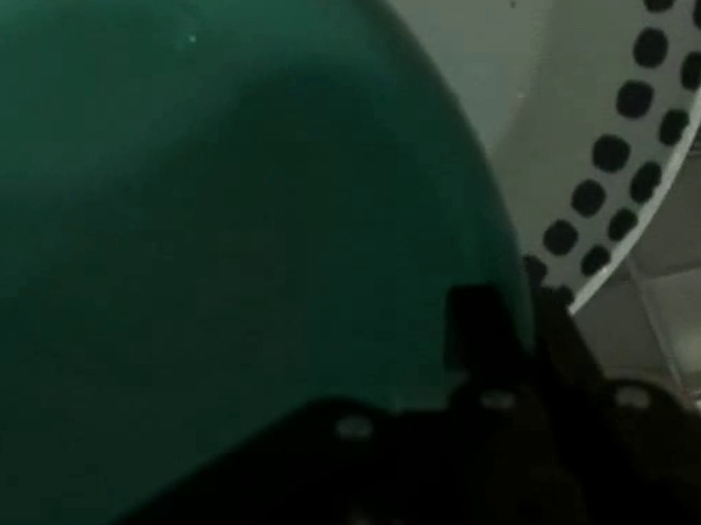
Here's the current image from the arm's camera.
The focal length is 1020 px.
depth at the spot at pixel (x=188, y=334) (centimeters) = 22.1
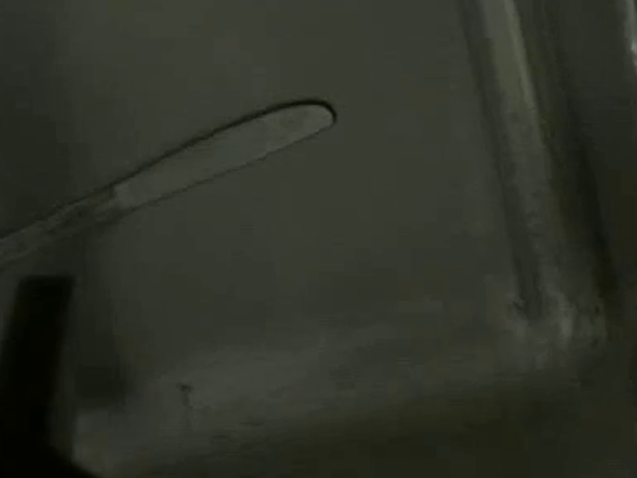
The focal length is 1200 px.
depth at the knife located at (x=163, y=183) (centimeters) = 51.9
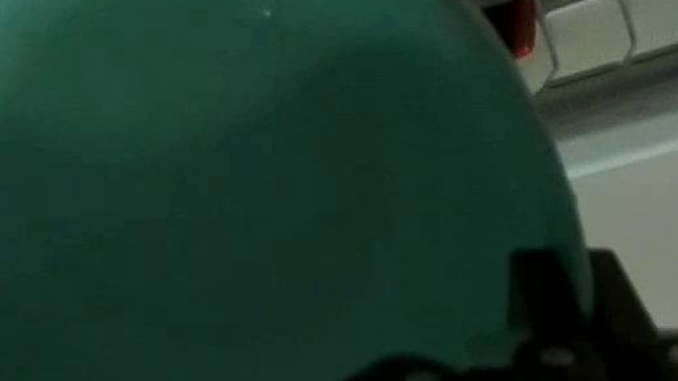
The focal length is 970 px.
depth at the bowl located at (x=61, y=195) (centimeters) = 22.4
